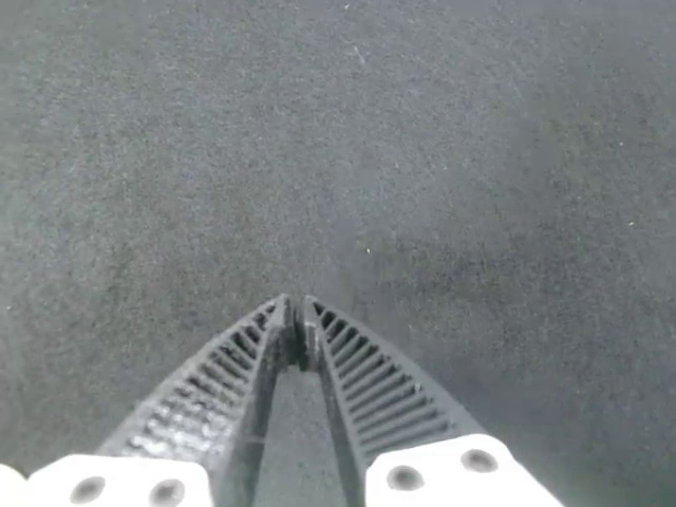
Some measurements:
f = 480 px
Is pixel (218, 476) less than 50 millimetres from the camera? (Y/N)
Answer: N
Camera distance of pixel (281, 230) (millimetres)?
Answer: Roughly 178 millimetres
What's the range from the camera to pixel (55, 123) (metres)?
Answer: Roughly 0.196 metres
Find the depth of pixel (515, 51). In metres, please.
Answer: Roughly 0.188 metres
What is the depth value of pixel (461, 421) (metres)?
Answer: Roughly 0.088 metres
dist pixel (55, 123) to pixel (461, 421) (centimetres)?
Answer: Roughly 19.2 centimetres
